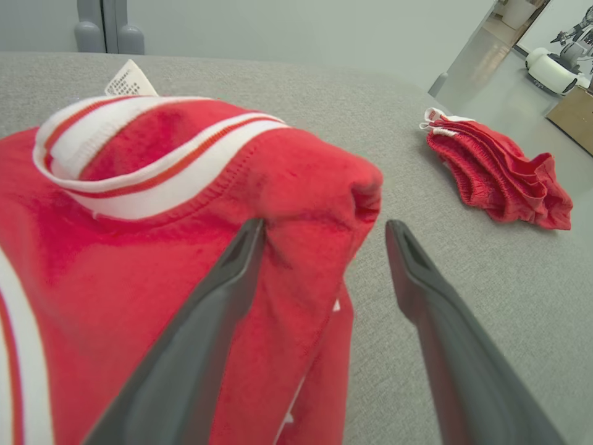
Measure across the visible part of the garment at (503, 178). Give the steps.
Physical size ≈ 17.2 cm
Edges: (430, 146), (571, 208)
Apparent size = √((571 - 430)² + (208 - 146)²) = 154 px
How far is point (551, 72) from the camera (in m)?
2.537
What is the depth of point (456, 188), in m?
0.318
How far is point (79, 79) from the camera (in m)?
0.224
